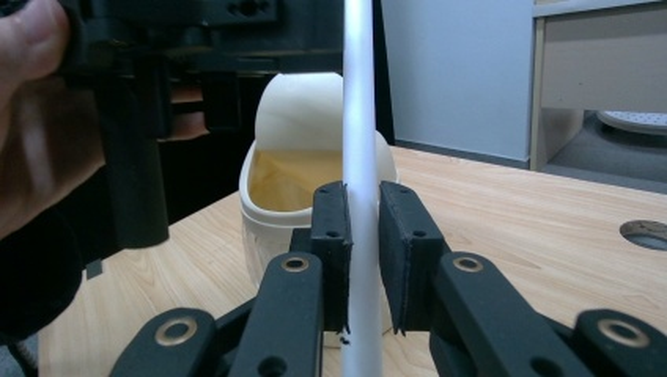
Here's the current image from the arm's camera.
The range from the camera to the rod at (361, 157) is 94 mm.
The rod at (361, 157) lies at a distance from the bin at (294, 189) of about 241 mm.
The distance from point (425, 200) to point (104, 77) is 405 mm.
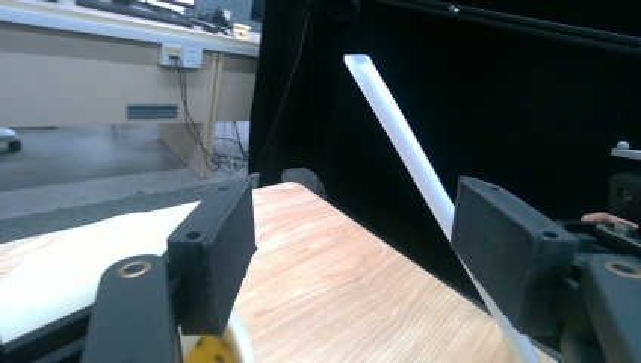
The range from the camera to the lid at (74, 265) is 375 mm.
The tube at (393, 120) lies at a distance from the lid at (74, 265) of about 403 mm.
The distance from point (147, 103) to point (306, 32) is 751 mm.
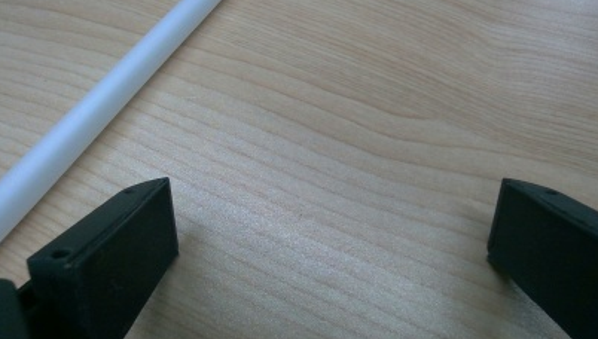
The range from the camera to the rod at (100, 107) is 114 mm.
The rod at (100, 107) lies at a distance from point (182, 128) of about 29 mm.
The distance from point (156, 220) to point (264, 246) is 34 mm.
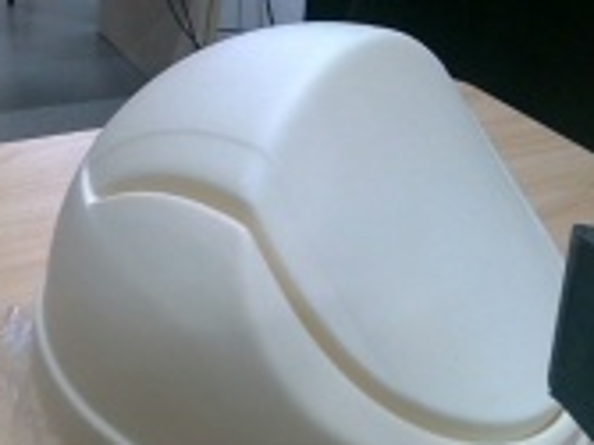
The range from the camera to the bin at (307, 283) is 137 mm.
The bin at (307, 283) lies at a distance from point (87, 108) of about 1762 mm.
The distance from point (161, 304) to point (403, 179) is 55 mm.
